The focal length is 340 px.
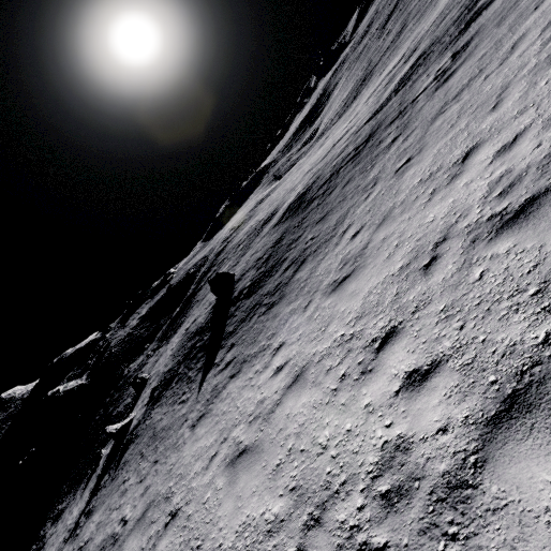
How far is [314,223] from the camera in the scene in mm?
13730

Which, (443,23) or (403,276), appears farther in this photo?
(443,23)

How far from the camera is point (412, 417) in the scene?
360 cm

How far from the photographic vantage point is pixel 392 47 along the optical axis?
91.4 feet

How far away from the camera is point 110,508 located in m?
11.6

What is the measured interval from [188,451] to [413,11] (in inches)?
1435

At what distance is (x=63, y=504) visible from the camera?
77.5ft

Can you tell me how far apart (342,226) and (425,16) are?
2252 centimetres

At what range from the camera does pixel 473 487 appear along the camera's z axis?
2647mm

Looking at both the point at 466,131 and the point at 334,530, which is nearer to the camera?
the point at 334,530

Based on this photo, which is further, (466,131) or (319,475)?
(466,131)

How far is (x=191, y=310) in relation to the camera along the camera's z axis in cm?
2589

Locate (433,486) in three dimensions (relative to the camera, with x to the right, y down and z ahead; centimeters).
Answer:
(128, 171, 292)

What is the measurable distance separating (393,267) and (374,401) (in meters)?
2.72

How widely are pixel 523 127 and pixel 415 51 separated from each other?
18.7 metres

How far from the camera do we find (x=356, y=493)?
3.54m

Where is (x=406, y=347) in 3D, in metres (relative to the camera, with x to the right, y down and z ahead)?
(1.64, 0.90, 4.43)

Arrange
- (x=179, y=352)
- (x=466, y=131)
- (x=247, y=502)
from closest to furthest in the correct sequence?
(x=247, y=502), (x=466, y=131), (x=179, y=352)

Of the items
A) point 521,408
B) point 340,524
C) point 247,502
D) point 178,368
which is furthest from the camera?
point 178,368

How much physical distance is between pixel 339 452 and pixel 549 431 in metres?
2.27

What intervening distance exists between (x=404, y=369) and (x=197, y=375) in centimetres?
1080

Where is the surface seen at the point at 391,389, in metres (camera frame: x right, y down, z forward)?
(1.36, 1.33, 4.13)

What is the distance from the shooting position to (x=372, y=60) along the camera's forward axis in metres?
33.1
